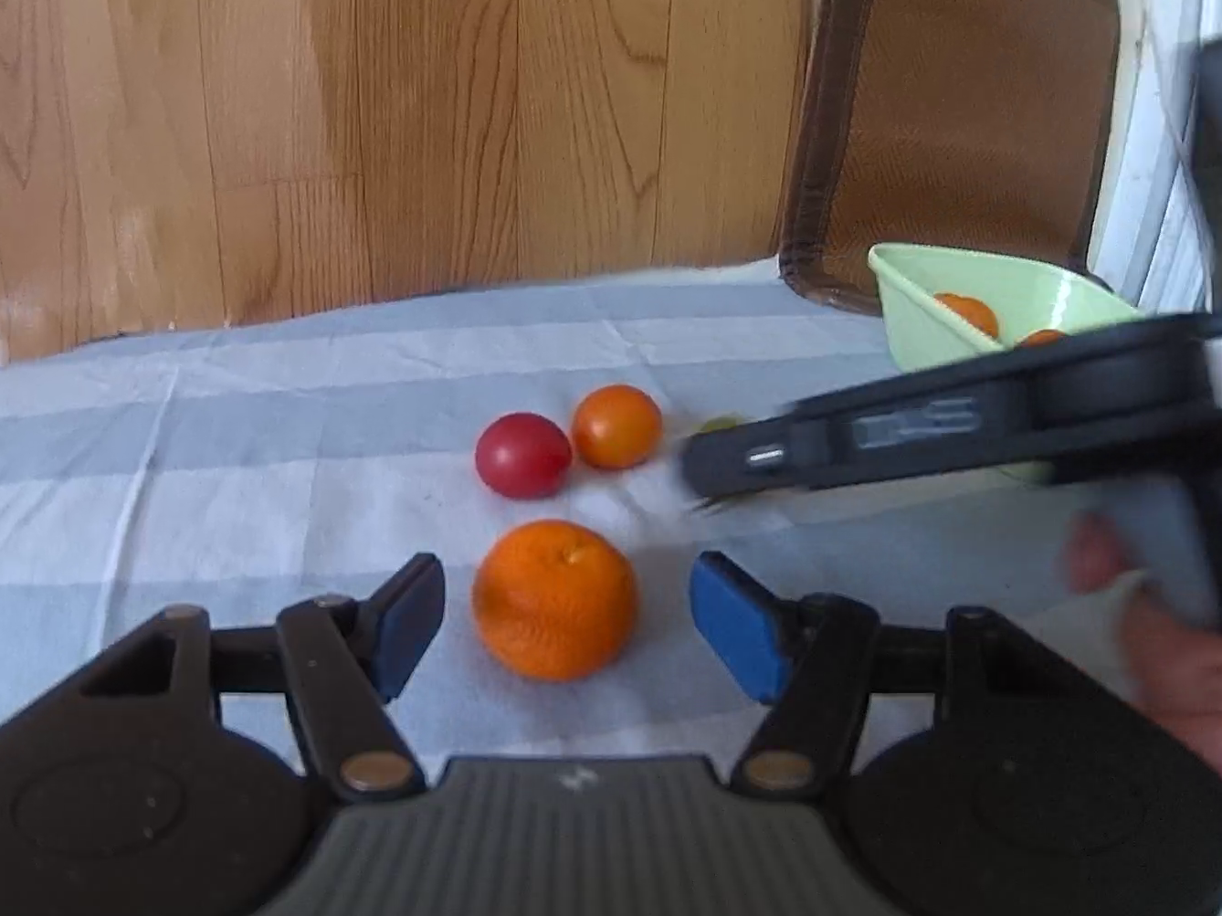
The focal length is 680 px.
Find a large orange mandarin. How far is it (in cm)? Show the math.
Location: (553, 599)
Edge pixels: (481, 565), (628, 638)
Apparent size = √((628 - 481)² + (638 - 565)²) = 164 px
Actual size ≈ 3.9 cm
Depth = focal length · actual size / apparent size = 680 · 3.9 / 164 = 16.2 cm
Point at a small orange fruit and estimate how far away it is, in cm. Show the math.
Location: (618, 421)
Edge pixels: (572, 427), (662, 427)
Apparent size = 662 - 572 = 90 px
Actual size ≈ 3.1 cm
Depth = focal length · actual size / apparent size = 680 · 3.1 / 90 = 23.4 cm
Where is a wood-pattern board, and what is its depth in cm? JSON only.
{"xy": [173, 55], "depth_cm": 28.4}
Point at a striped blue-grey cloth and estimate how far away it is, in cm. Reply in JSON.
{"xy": [15, 516], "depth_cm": 18.9}
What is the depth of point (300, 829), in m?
0.05
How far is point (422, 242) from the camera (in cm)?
38.0
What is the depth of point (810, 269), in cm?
44.3
